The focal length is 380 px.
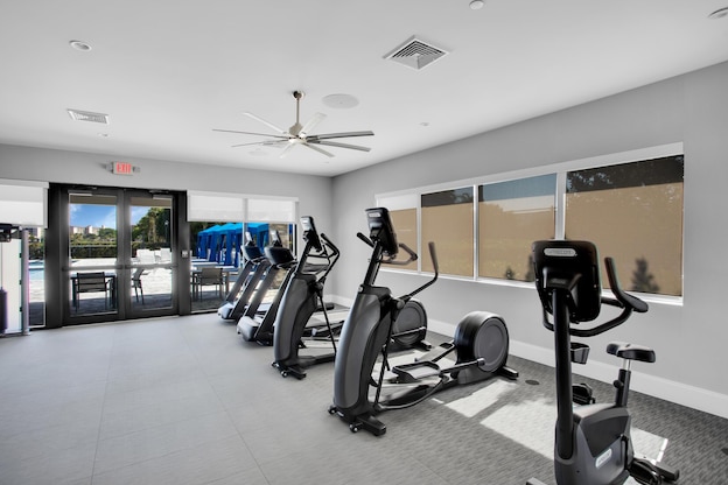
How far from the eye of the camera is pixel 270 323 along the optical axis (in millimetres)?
5162

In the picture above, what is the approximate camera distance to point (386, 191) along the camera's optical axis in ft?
23.1

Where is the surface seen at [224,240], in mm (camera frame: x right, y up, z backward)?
(-2977, 39, -8034)

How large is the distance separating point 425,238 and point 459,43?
3.88 meters

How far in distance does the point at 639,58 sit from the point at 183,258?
282 inches

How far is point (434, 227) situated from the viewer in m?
6.19

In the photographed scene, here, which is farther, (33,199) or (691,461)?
(33,199)

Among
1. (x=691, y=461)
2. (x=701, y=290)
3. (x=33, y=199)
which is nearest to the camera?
(x=691, y=461)

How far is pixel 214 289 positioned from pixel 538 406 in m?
7.15

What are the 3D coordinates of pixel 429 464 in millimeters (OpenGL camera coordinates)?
(429, -1445, -2446)

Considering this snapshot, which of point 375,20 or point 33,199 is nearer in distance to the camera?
point 375,20

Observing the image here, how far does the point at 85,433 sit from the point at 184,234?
4679mm

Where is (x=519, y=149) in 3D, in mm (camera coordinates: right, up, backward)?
(1973, 1176, -4736)

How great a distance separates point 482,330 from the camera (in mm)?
3768

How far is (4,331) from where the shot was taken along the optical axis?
564 centimetres

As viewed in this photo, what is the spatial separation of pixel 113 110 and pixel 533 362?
5674 mm

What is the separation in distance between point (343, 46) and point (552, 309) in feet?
7.76

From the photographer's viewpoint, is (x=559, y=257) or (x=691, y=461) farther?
(x=691, y=461)

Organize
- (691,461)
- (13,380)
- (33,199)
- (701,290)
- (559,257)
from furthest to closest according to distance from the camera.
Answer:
(33,199) > (13,380) > (701,290) > (691,461) > (559,257)

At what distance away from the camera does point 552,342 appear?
436 centimetres

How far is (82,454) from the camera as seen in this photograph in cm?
256

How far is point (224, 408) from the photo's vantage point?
3.26m

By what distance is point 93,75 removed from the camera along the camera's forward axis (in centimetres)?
336
